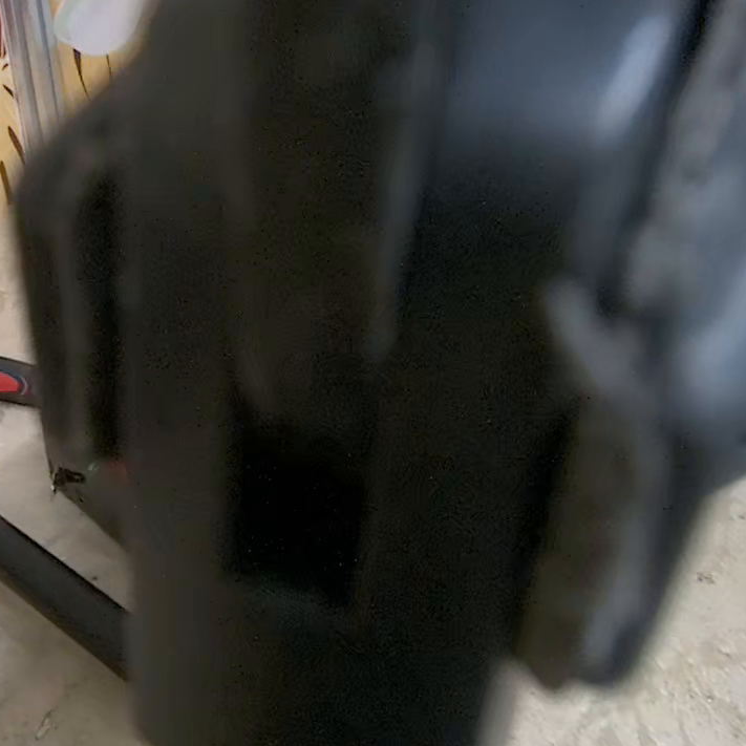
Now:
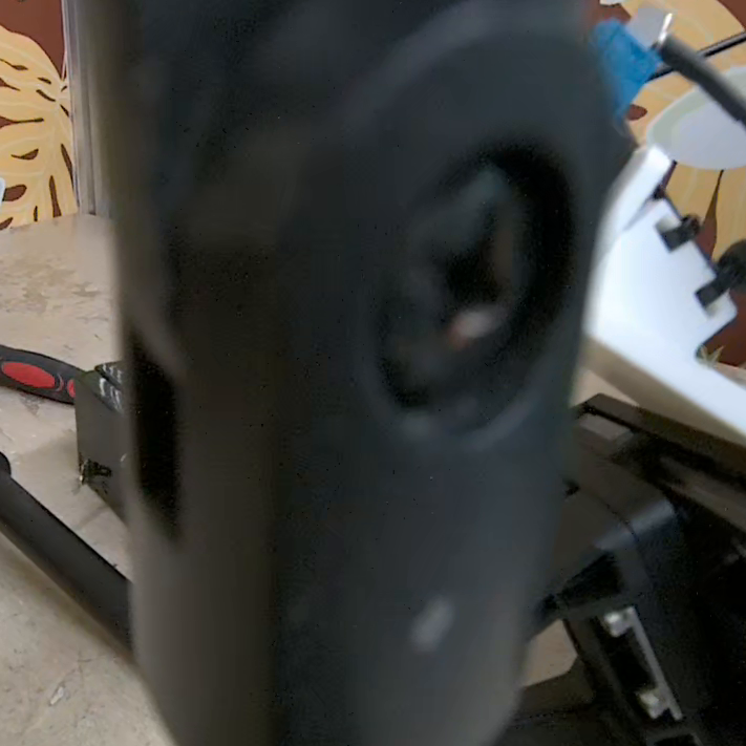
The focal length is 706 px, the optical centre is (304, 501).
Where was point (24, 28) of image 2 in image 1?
out of view
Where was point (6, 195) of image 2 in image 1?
out of view
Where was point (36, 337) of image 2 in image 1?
out of view
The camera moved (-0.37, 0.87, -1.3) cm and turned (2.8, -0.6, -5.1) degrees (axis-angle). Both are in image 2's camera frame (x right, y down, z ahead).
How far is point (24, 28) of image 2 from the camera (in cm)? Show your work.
Match in image 1: out of view, so can't triangulate
Depth ≈ 64.2 cm
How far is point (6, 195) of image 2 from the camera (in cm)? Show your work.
Match in image 1: out of view, so can't triangulate
Depth ≈ 67.6 cm
